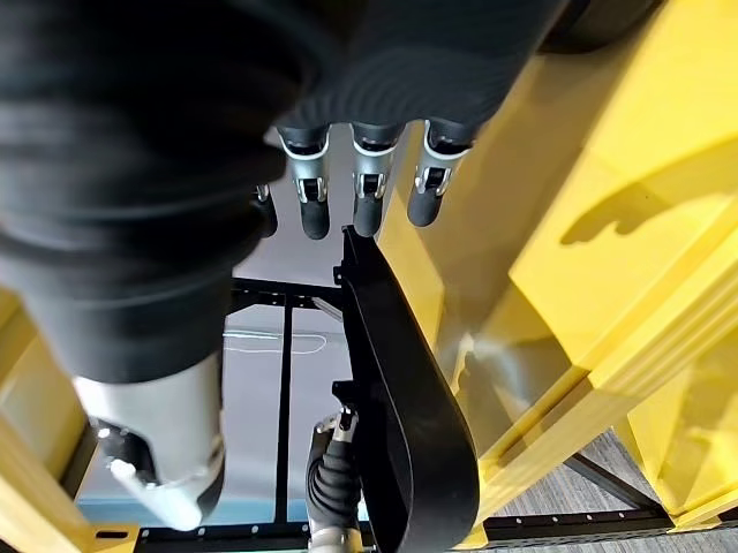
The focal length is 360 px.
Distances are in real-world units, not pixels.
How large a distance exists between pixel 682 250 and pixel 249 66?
20.6 cm

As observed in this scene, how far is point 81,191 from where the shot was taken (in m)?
0.048

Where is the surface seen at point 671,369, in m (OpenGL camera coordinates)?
(0.159, -0.037, -0.181)

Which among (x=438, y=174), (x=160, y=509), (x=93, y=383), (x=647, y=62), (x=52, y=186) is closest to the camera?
(x=52, y=186)

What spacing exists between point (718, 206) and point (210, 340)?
0.206 m

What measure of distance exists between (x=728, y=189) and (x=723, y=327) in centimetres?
6.0

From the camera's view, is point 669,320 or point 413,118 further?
point 669,320

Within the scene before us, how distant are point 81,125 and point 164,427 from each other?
0.207 ft

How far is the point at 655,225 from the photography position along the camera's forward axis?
0.184 meters

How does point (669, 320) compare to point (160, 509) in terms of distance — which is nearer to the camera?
point (160, 509)

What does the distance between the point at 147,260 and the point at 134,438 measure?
4.7cm

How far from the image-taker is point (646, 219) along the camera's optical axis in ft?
0.620

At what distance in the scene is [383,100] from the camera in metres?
0.077

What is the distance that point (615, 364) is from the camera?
0.190 metres

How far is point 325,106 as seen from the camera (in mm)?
75

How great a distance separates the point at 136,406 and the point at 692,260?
0.688 ft

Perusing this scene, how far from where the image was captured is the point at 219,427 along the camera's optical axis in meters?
0.093

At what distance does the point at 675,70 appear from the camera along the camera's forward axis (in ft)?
0.567

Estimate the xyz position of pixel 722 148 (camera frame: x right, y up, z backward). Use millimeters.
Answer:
(159, 63, -154)

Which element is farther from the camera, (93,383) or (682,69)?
(682,69)

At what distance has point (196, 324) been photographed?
0.068 meters

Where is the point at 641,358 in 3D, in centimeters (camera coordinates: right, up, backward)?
(14.2, -3.1, -17.9)

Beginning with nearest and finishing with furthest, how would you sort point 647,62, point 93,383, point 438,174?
1. point 93,383
2. point 438,174
3. point 647,62
